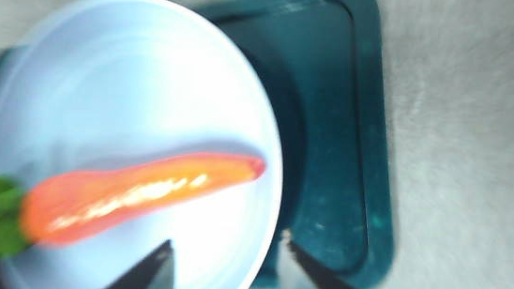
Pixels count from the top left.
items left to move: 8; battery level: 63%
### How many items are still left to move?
8 items

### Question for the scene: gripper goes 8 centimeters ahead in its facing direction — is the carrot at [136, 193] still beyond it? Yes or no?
yes

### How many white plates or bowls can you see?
There is one.

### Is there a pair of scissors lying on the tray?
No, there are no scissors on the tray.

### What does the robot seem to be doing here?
Handling a toy vegetable on a dish

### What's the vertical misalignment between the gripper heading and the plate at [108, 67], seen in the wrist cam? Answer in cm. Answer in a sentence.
In the tool frame, the up-or-down offset from the tool line to the plate at [108, 67] is 3.7 centimeters up.

